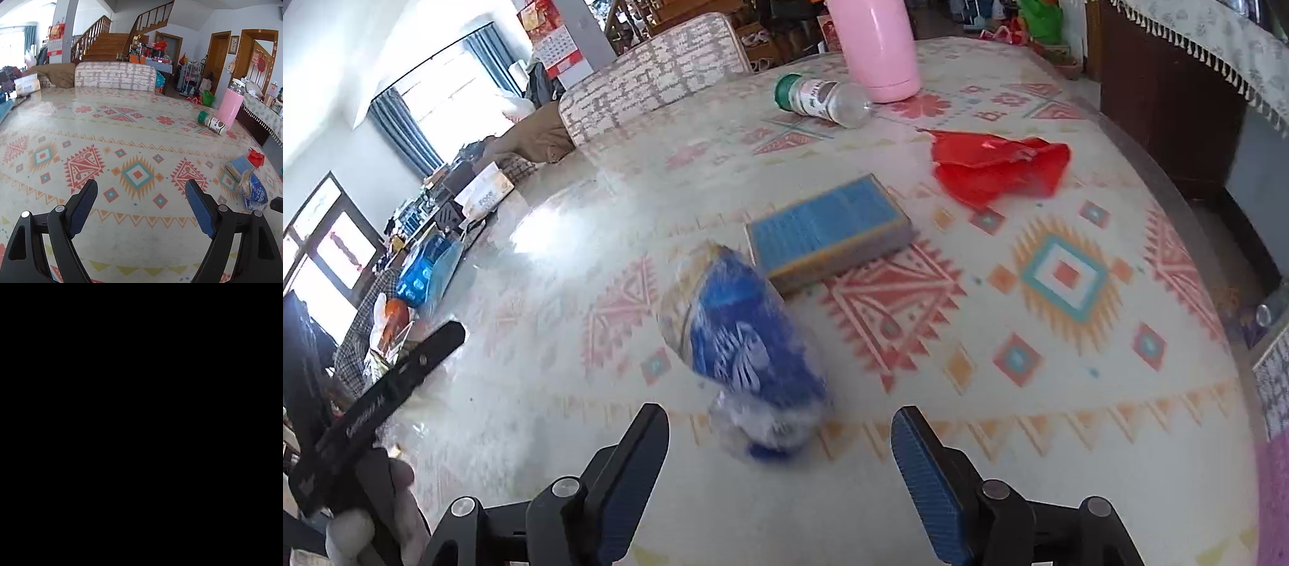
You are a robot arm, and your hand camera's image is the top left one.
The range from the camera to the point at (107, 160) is 9.1 inches.
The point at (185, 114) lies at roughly 17.7 inches from the camera.
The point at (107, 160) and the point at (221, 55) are 146.7 inches apart.
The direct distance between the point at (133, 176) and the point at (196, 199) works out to 5.3 inches.
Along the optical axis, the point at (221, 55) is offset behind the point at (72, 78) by 72.2 inches.
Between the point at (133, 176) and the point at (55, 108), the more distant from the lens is the point at (55, 108).
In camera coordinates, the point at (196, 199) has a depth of 3.4 inches.
